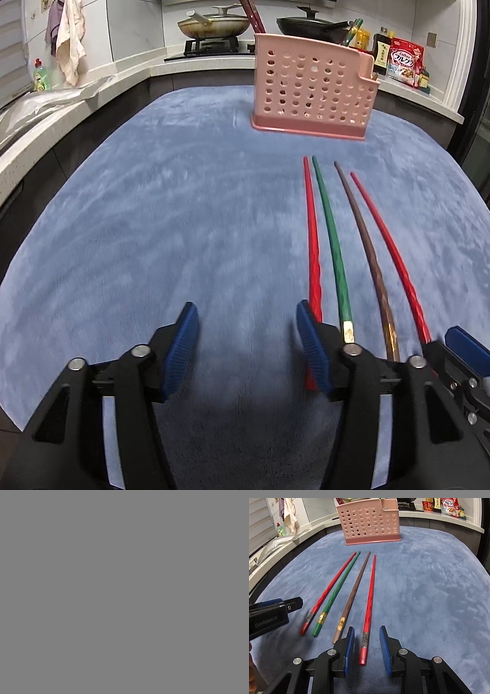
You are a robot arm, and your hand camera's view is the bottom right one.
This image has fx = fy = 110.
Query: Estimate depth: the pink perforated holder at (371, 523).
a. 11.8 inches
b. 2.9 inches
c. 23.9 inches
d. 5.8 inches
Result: a. 11.8 inches
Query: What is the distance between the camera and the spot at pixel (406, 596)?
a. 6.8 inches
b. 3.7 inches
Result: a. 6.8 inches
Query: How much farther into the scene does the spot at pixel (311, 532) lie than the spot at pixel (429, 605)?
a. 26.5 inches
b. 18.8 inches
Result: b. 18.8 inches
